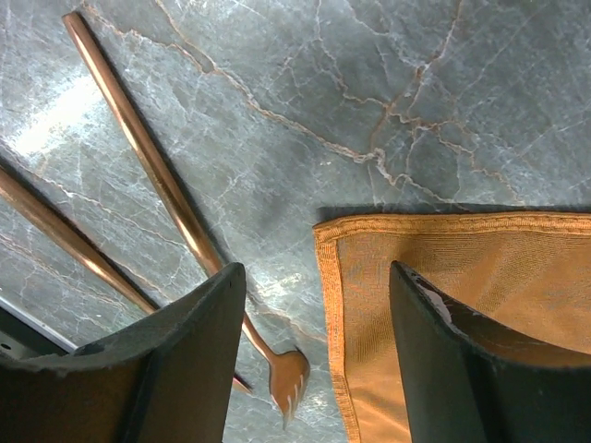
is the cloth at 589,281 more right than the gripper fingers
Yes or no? yes
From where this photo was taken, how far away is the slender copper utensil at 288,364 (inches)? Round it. 8 inches
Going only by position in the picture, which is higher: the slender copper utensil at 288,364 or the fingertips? the fingertips
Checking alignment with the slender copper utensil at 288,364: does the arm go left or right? left
